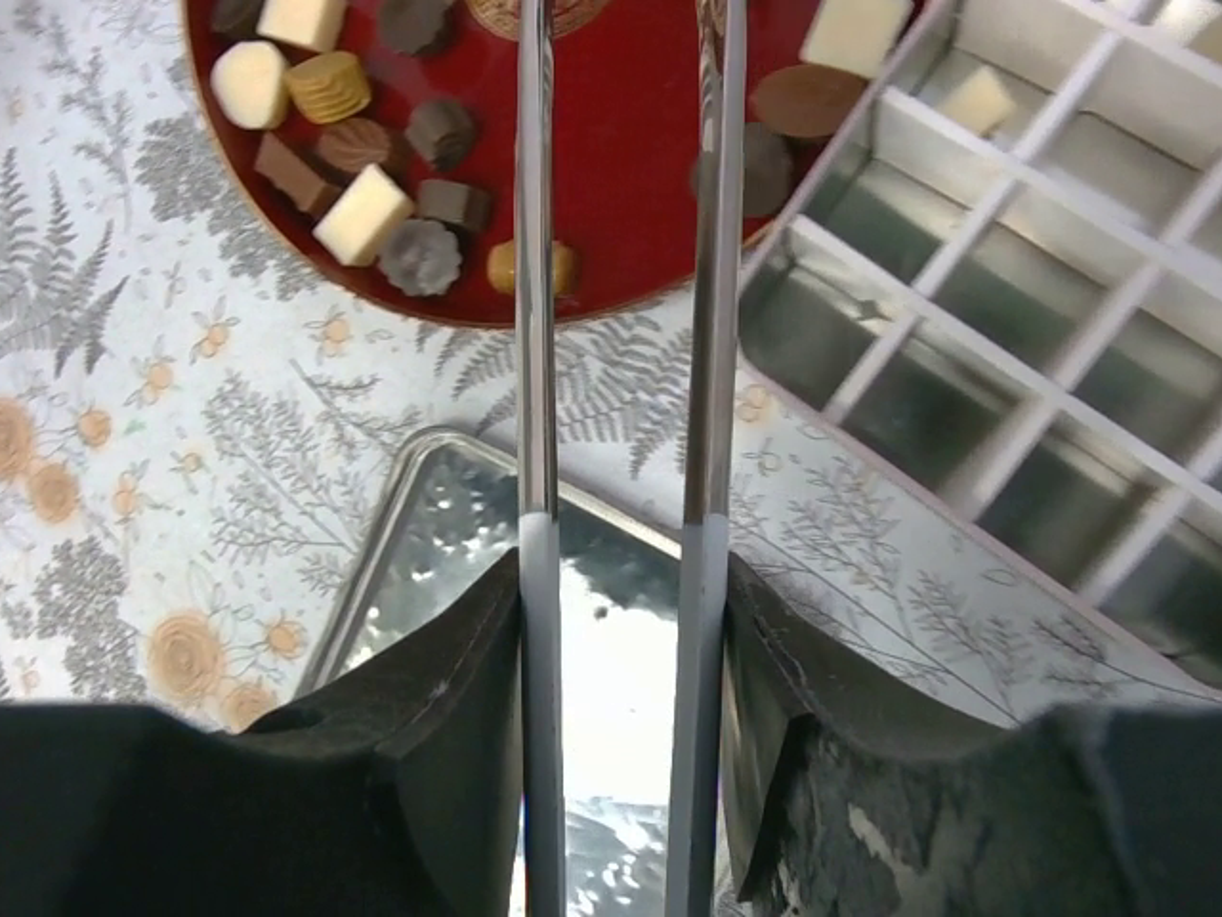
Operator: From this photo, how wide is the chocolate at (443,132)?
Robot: 24 mm wide.
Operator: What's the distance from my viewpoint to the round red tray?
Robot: 309 mm from the camera.
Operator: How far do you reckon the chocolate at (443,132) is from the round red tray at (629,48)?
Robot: Roughly 76 mm in a straight line.
